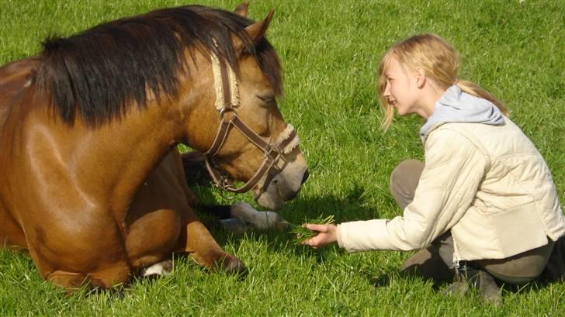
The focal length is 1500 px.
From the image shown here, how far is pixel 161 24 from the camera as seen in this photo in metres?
6.84

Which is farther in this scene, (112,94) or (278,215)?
(278,215)

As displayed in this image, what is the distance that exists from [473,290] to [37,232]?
221 cm

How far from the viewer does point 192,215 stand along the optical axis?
8297 mm

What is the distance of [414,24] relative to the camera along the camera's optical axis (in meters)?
16.1

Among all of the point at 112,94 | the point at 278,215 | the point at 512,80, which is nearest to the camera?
the point at 112,94

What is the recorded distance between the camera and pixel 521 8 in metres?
17.3

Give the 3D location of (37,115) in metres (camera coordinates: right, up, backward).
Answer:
(-1.16, 0.21, -7.10)

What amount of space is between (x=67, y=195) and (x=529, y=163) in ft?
7.23

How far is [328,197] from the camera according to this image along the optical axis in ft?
33.6

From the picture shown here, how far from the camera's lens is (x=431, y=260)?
8250 mm

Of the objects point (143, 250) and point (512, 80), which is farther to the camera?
point (512, 80)

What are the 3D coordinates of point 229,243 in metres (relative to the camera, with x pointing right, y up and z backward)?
(-0.31, -0.50, -8.80)

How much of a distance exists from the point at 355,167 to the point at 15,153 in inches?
164

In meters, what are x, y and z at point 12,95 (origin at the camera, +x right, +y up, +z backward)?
(-1.55, 0.36, -8.60)

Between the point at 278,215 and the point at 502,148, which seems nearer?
the point at 502,148

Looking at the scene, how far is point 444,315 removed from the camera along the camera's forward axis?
7164 mm

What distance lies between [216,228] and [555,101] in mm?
4766

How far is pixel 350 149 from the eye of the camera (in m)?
11.5

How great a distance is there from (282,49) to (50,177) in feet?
25.9

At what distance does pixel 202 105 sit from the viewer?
263 inches

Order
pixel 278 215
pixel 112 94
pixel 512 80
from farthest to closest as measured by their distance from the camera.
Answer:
1. pixel 512 80
2. pixel 278 215
3. pixel 112 94

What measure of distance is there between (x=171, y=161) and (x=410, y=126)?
3.74 meters
